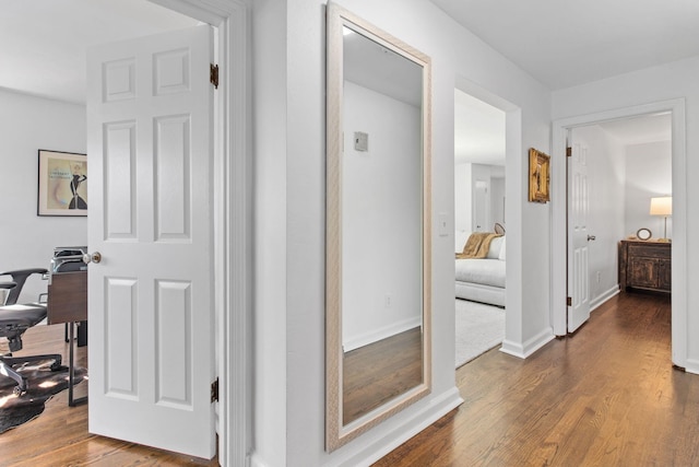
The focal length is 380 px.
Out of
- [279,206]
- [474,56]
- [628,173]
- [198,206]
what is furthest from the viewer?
[628,173]

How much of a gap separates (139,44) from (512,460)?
2.57 metres

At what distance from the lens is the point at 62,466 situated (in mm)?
1662

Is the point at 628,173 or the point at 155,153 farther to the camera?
the point at 628,173

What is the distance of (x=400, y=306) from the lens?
1.96m

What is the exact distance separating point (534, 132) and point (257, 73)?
257cm

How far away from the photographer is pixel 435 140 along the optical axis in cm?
209

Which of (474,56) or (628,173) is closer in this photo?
(474,56)

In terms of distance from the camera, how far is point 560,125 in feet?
11.3

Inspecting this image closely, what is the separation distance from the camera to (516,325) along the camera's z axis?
3084mm

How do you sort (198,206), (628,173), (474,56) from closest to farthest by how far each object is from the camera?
(198,206)
(474,56)
(628,173)

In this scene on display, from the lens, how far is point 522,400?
7.55ft

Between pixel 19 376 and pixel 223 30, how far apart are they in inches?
94.9

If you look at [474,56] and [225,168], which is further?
[474,56]

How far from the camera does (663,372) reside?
8.90 feet

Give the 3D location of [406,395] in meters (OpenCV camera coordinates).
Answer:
(0.29, 0.81, 1.91)

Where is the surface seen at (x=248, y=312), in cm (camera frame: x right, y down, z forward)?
(-42, 33, 159)

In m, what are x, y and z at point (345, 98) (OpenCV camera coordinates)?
(-0.02, -0.57, 1.61)

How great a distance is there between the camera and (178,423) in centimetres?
175

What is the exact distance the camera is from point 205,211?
1681mm

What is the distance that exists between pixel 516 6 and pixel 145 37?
1.93 metres

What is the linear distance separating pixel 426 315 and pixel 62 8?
2.75m

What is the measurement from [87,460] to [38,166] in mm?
3367
